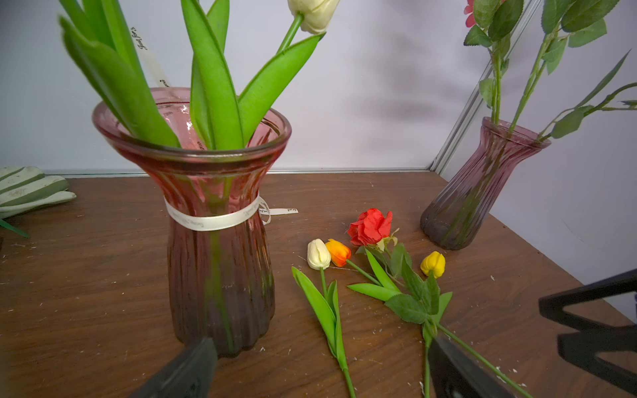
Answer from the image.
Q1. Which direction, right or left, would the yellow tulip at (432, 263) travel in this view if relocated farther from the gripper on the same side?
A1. Right.

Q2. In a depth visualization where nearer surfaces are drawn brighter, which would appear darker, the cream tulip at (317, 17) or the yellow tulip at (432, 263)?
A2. The yellow tulip.

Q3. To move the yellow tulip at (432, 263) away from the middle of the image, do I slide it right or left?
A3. Right.

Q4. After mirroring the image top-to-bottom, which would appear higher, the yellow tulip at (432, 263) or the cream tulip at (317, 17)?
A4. The yellow tulip.

